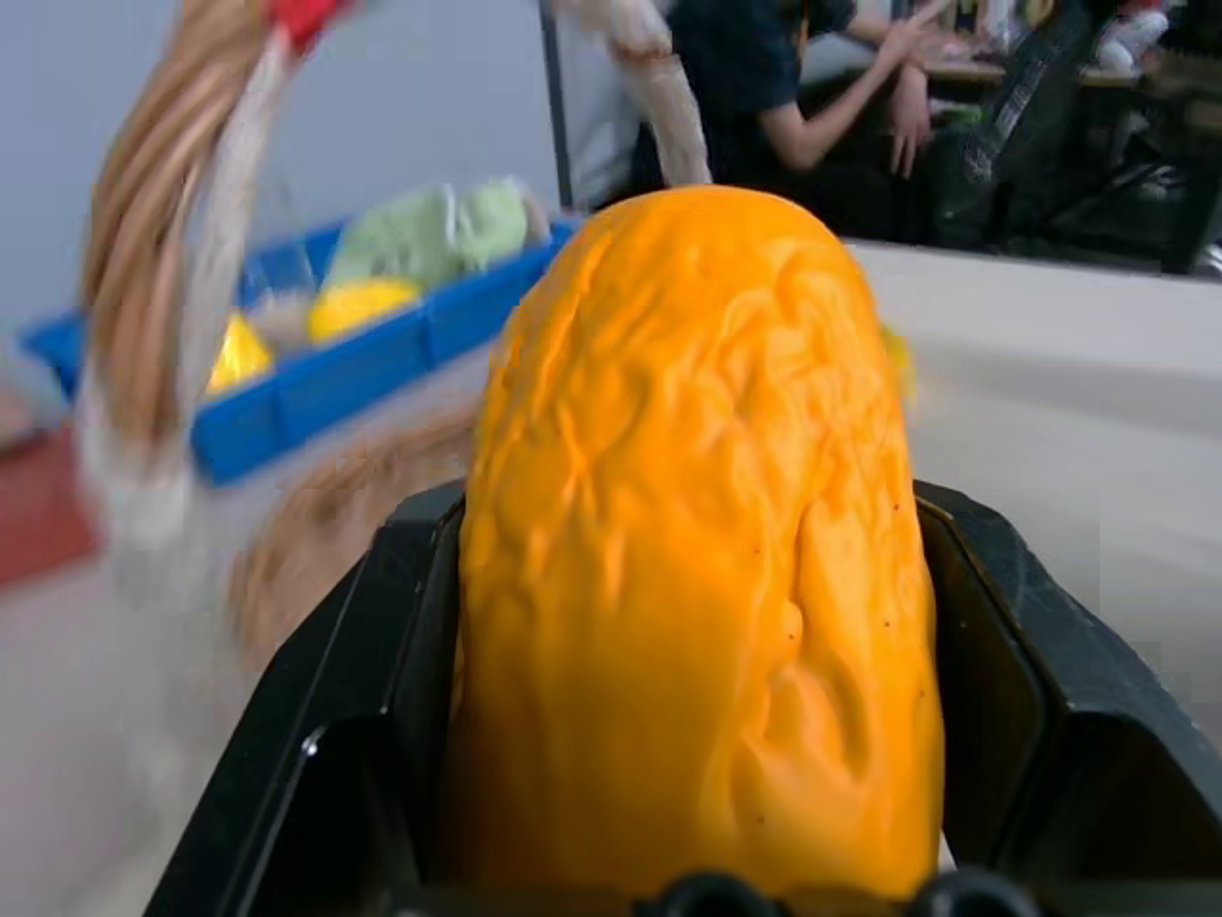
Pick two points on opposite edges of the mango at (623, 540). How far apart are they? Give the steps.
True size ≈ 4.3 cm
Opposite edges: (460, 539), (920, 543)
Size in pixels = √((920 - 460)² + (543 - 539)²) = 460 px
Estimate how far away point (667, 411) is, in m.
0.068
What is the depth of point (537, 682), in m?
0.064
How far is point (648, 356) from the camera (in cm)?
7.1
